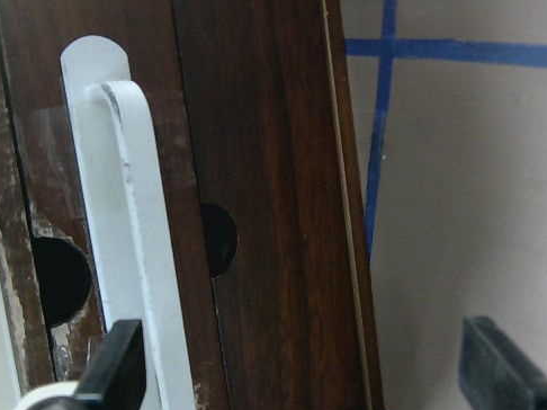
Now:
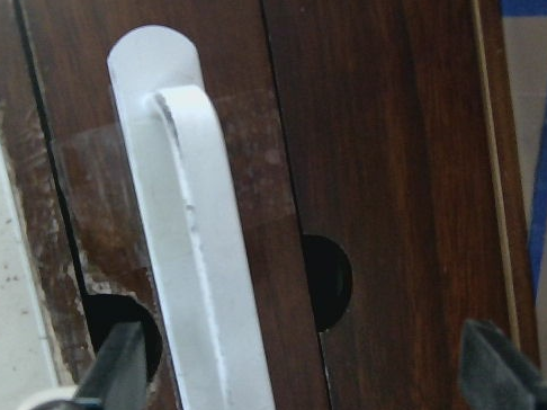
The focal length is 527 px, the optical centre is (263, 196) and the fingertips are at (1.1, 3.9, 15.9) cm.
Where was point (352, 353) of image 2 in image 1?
[236, 295]
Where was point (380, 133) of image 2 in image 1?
[259, 131]
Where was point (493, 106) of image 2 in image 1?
[340, 118]
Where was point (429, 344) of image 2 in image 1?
[293, 291]
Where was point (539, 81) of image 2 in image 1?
[369, 102]
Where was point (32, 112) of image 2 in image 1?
out of view
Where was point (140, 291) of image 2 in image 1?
[76, 236]
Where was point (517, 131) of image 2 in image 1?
[355, 137]
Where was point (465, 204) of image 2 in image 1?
[320, 189]
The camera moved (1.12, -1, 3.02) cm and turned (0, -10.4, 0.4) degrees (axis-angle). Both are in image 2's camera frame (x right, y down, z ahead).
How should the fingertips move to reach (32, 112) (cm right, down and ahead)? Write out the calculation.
In image 1: out of view, so can't triangulate
Depth by eye ~ 16.2 cm
Right of the camera = (x - centre x) * depth / focal length = (32 - 263) * 16.2 / 527 = -7.1 cm
Down from the camera = (y - centre y) * depth / focal length = (112 - 196) * 16.2 / 527 = -2.6 cm
From the fingertips = (right, down, depth) - fingertips = (-7.1, -2.6, 16.2) - (1.1, 3.9, 15.9) = (-8.2, -6.5, 0.3) cm
Between the fingers? no
